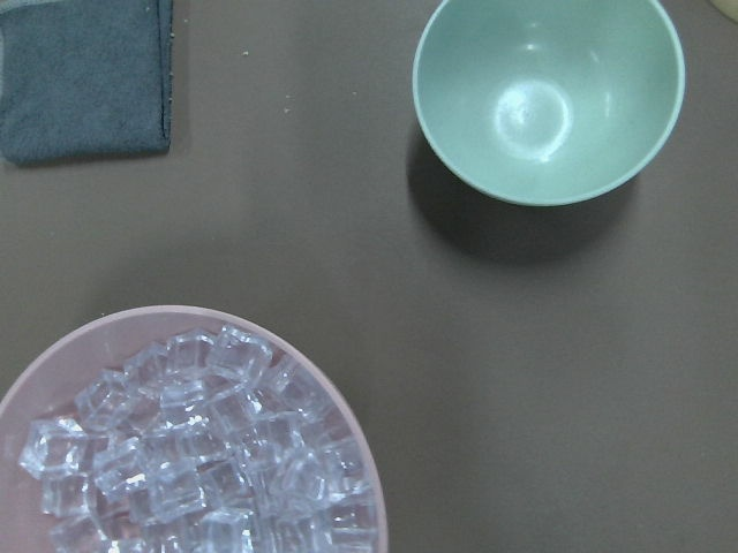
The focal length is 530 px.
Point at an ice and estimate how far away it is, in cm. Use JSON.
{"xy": [67, 494], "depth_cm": 27.5}
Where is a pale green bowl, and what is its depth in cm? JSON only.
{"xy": [549, 98], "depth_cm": 32.3}
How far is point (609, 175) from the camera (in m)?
0.274
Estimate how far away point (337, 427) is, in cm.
25.9
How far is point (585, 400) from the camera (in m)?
0.309
